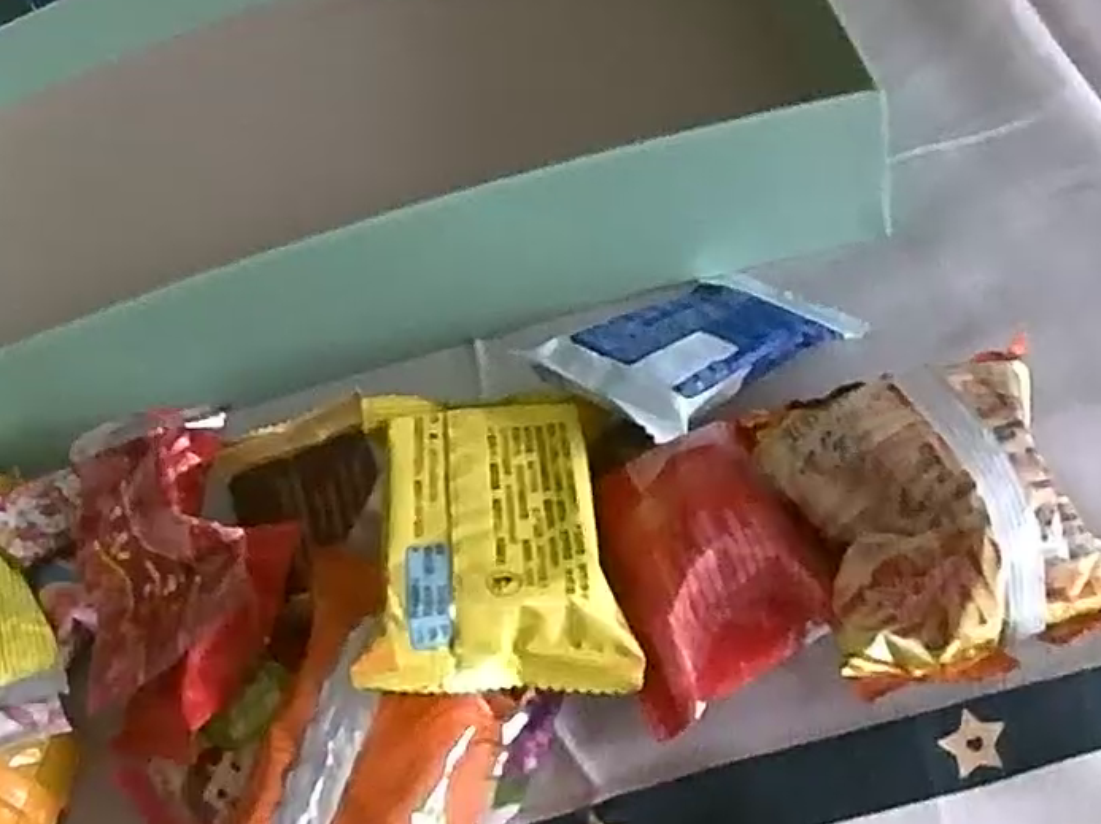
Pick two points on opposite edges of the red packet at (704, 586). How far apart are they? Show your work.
Real span: about 6.2 cm
Opposite edges: (621, 465), (764, 673)
Apparent span = sqrt((764 - 621)^2 + (673 - 465)^2) = 252 px
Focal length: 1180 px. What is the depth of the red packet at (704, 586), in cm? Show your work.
Depth = focal length * real span / apparent span = 1180 * 6.2 / 252 = 29.0 cm
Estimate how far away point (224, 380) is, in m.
0.354
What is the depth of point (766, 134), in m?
0.313
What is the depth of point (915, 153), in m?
0.370
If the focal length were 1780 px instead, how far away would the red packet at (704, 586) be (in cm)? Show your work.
Depth = focal length * real span / apparent span = 1780 * 6.2 / 252 = 43.8 cm
